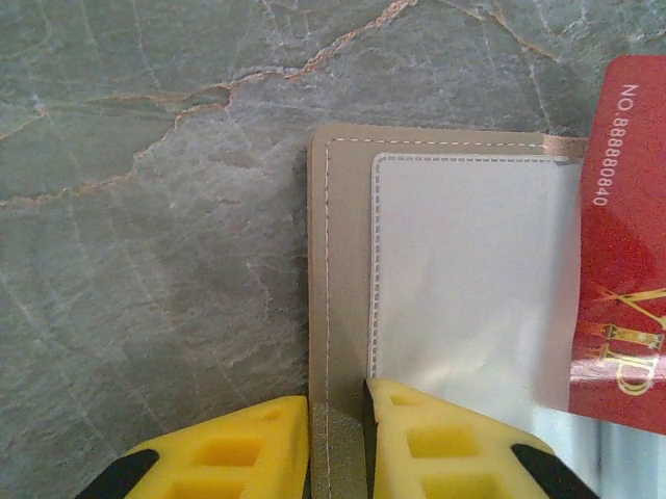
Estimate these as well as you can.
**How much distance separates the camera from the spot at (67, 48)? No need to be exact. Spell it out.**
eight centimetres

**Tell which is farther away: the spot at (116, 476) or the spot at (619, 159).**
the spot at (619, 159)

**Checking: how far is the spot at (99, 411) from my camera right now? No need to be exact. Spell it out.**
eight centimetres

**The spot at (99, 411) from the spot at (431, 88), distance? No need to be exact. Spell it out.**
ten centimetres

